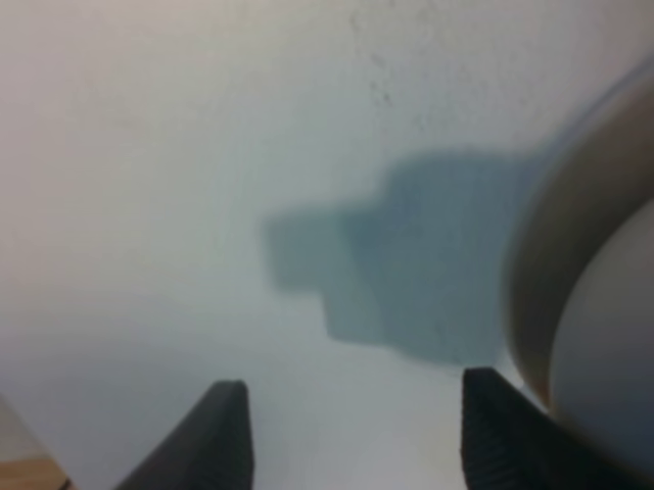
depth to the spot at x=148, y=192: 144 mm
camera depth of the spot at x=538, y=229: 134 mm
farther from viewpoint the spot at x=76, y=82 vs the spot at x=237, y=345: The spot at x=237, y=345
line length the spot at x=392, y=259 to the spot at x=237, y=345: 49 mm
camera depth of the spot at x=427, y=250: 141 mm
